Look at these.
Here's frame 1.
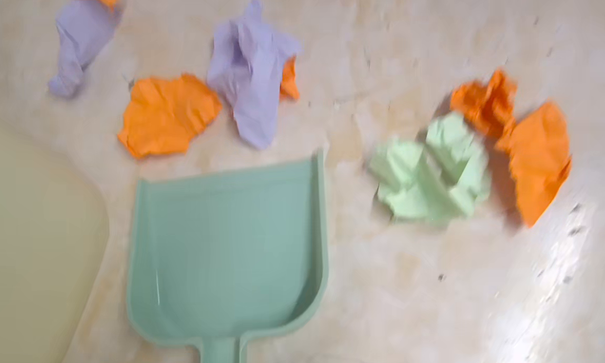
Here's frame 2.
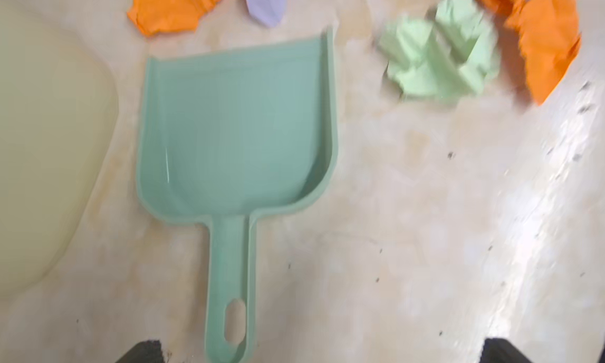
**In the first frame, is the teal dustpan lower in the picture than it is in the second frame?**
Yes.

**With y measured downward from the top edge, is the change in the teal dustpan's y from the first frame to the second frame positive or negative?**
Negative.

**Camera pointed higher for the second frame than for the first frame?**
No.

